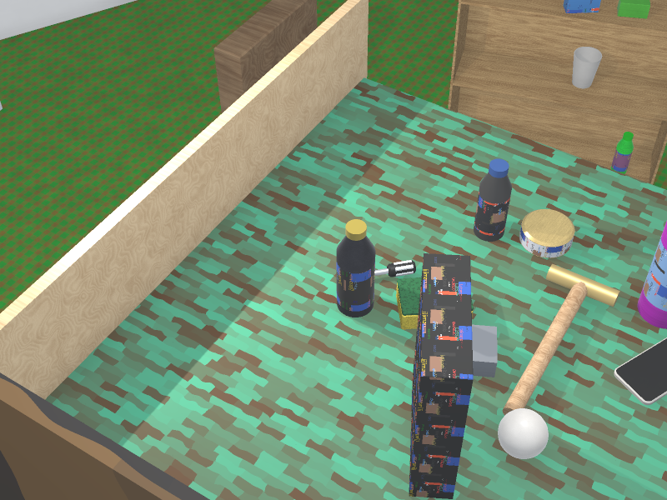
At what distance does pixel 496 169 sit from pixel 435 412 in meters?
0.497

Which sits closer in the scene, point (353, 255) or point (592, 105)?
point (353, 255)

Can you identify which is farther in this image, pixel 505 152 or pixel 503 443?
pixel 505 152

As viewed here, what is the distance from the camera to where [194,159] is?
144.3cm

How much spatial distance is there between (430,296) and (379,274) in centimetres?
37.4

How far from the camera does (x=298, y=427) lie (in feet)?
4.320

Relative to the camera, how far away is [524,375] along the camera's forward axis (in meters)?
1.344

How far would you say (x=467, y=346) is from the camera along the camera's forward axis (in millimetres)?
1070

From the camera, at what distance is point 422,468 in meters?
1.188

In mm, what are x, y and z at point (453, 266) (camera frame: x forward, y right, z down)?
(1153, 146, 20)

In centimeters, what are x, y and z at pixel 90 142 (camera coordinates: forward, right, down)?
(313.3, -80.5, -35.8)

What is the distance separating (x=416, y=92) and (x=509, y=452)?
2.201 metres

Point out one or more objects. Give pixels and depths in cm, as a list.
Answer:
- bottle [493,202]: 148.9 cm

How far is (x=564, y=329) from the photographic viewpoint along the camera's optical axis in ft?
4.597

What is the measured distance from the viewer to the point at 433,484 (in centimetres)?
121.5

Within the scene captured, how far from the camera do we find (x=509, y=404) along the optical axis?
1310 millimetres

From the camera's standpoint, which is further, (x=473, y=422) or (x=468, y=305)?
(x=473, y=422)

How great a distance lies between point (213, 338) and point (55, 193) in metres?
1.719
